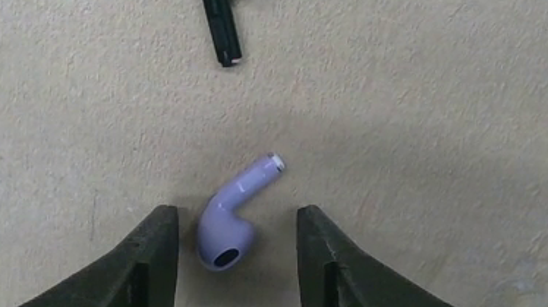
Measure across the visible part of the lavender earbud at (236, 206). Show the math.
Physical size: about 3.0 cm
Endpoints: (210, 268), (255, 163)
Size in the image = sqrt((255 - 210)^2 + (268 - 163)^2) = 114 px
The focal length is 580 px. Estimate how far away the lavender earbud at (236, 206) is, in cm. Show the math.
Depth = focal length * physical size / size in the image = 580 * 3.0 / 114 = 15.3 cm
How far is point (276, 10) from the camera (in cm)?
13.9
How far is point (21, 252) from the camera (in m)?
0.155
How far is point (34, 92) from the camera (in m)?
0.144
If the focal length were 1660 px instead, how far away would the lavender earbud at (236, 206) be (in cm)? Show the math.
Depth = focal length * physical size / size in the image = 1660 * 3.0 / 114 = 43.7 cm
